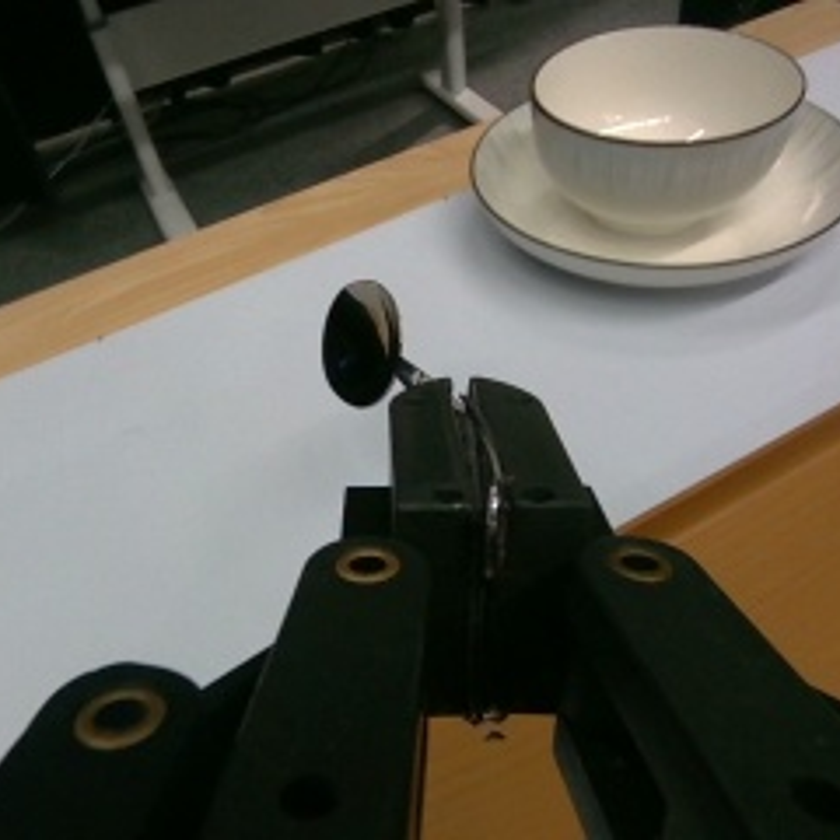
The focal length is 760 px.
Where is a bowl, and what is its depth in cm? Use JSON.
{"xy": [663, 99], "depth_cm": 37.6}
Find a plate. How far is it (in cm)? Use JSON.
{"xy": [778, 211], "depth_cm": 35.6}
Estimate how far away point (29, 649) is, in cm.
26.4
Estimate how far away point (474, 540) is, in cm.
8.4
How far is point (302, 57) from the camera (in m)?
2.098
